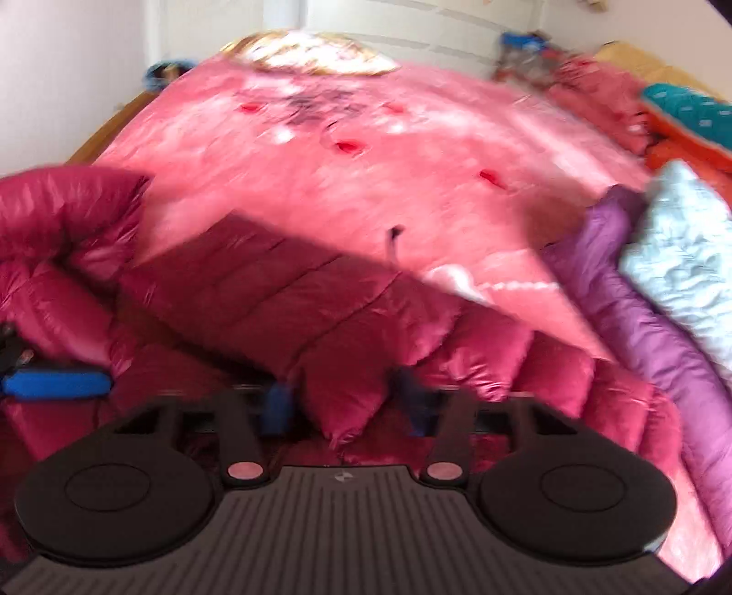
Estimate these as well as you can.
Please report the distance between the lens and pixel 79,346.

0.129 meters

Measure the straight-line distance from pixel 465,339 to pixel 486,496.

0.150 meters

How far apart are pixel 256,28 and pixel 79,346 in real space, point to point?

2.467 meters

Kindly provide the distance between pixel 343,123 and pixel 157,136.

0.287 meters

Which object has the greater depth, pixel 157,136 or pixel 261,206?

pixel 157,136

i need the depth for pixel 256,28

1.665 meters

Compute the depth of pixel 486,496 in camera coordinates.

0.049 meters

